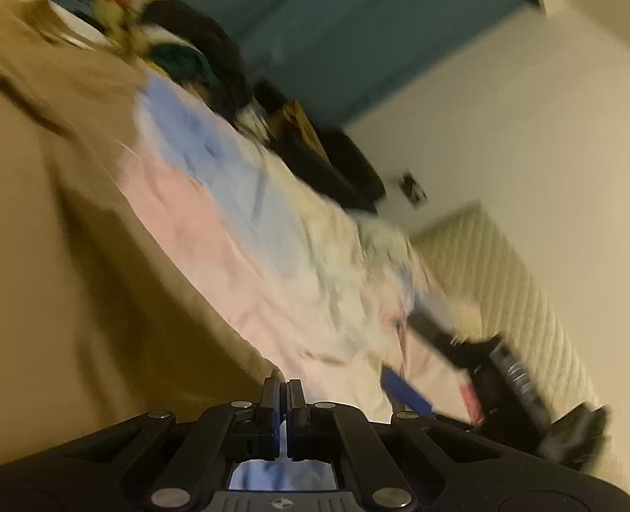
Prompt: How far is the spot at pixel (x=100, y=56) from where the picture was taken? Use a full sentence.
Response: The depth of the spot at pixel (x=100, y=56) is 43 centimeters.

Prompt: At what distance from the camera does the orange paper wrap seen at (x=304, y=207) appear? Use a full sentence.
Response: The camera can't see the orange paper wrap from here.

Prompt: Find the tan garment and give the pixel.
Response: (x=1, y=259)

